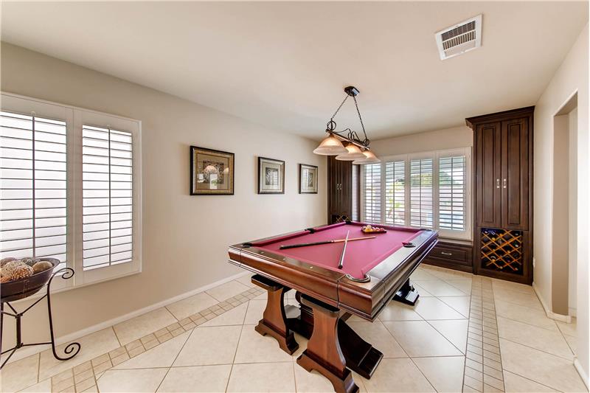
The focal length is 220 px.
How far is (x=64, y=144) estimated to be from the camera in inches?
77.9

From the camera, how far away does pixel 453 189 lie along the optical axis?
402cm

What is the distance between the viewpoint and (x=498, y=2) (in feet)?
4.53

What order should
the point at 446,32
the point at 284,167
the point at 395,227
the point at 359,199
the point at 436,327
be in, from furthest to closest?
the point at 359,199
the point at 284,167
the point at 395,227
the point at 436,327
the point at 446,32

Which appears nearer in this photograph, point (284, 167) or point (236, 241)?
point (236, 241)

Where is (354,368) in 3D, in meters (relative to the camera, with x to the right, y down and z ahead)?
(0.46, 1.32, 1.70)

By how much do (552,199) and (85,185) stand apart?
479 cm

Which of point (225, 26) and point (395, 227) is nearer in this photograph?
point (225, 26)

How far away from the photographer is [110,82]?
230cm

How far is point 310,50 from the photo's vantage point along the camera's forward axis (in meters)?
1.85

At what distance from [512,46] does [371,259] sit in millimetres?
2087

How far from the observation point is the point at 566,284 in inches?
91.3

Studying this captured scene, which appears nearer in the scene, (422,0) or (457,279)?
(422,0)

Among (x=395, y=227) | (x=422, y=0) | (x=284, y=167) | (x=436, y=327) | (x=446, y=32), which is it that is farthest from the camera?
(x=284, y=167)

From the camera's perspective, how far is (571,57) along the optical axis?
6.11ft

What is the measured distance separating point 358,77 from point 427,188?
3.00 meters

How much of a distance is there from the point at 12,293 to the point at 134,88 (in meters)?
2.11

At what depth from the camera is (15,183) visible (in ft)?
5.74

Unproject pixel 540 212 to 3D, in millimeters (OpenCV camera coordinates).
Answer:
(3144, 207, 2820)

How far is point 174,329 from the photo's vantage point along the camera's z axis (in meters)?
2.24

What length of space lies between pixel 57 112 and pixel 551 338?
4.93 m

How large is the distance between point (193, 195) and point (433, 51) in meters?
3.03

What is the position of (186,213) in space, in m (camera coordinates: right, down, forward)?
(-1.44, 0.23, 2.93)
